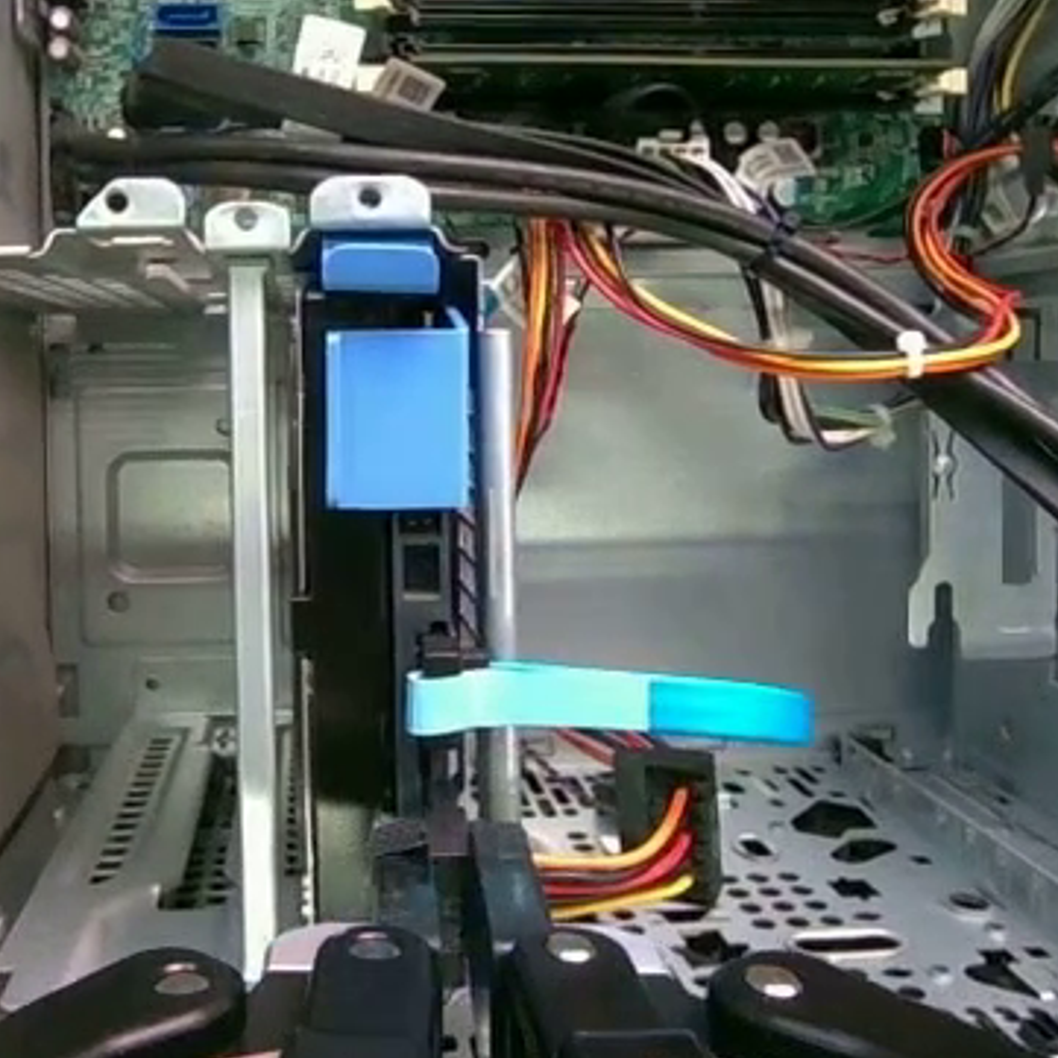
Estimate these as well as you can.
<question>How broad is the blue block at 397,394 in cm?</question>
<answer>roughly 2.0 cm</answer>
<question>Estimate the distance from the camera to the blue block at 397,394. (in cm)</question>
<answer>roughly 16.8 cm</answer>
